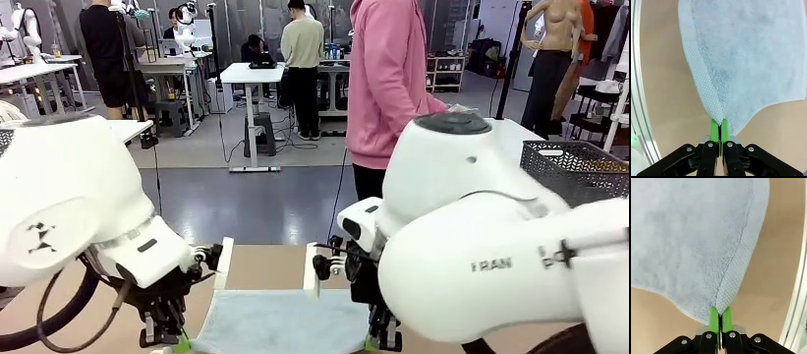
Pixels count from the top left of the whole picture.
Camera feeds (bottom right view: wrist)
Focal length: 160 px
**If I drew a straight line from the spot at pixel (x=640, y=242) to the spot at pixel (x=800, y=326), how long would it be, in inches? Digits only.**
19.3

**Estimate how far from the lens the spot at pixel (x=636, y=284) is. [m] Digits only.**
0.290

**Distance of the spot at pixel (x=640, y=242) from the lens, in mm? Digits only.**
276

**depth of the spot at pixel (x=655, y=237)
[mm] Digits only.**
271

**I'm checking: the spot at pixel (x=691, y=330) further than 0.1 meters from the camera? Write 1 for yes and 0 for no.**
1

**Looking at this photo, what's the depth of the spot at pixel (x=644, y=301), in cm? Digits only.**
29.6

